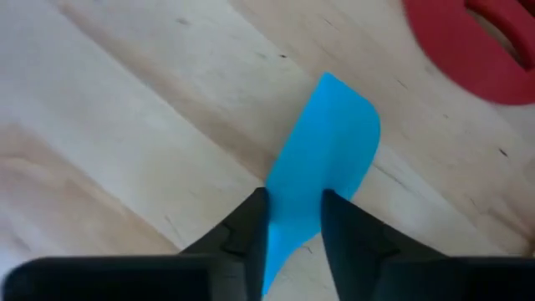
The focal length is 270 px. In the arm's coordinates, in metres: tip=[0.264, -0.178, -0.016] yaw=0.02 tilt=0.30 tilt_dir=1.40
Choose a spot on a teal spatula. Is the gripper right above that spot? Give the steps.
Teal spatula: at (322, 163)
Spot straight below the gripper: (294, 200)
Gap right in the image ≈ 0.010 m
Gap up in the image ≈ 0.016 m
Image right, in the arm's axes = (cos(yaw), sin(yaw)) = (cos(0.02), sin(0.02)) = (1.000, 0.020)
Image up, in the arm's axes = (-sin(yaw), cos(yaw)) = (-0.020, 1.000)
Move = gap right × image right + gap up × image up = 0.010 × (1.000, 0.020) + 0.016 × (-0.020, 1.000) = (0.010, 0.016) m
Goal = tip + move = (0.264, -0.178) + (0.010, 0.016) = (0.274, -0.162) m
Length of the move = √(0.010² + 0.016²) = 0.019 m
Lined up (within 0.02 m)? 0.019 < 0.02, so yes
